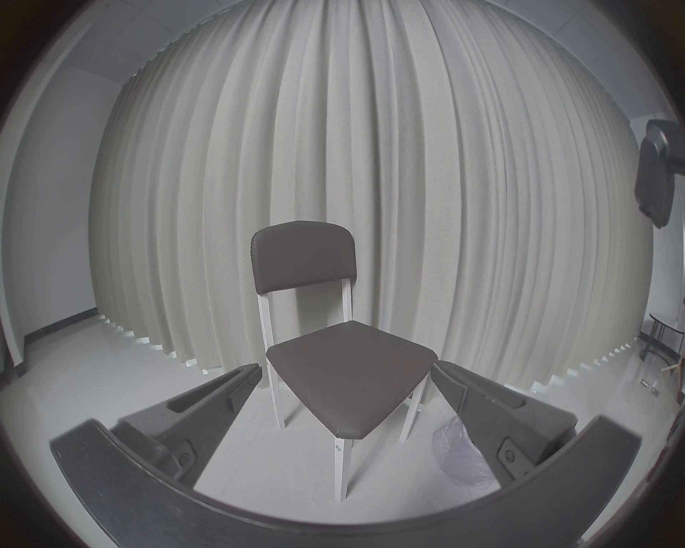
From where this photo was taken, how far away is point 497,306? (in centimetres) Just the number.
Answer: 59.9
how far apart point 341,237 and point 343,281
(in centimetres) Just the number.
Answer: 18.6
How far back from the lens is point 461,128? (in centimetres) Just the number.
Answer: 51.1
